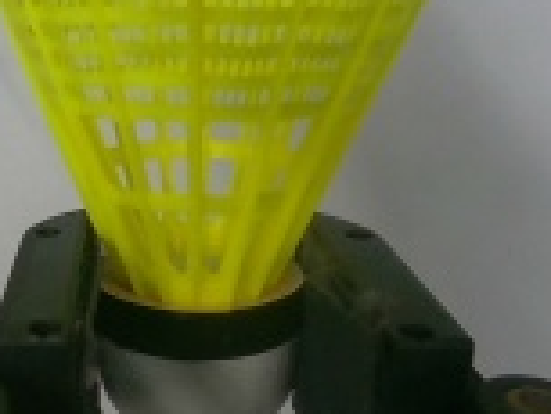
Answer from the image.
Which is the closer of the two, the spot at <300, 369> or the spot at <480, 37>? The spot at <300, 369>.
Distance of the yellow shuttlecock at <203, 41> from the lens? Approx. 2.8 in.
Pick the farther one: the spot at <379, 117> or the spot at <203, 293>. The spot at <379, 117>.
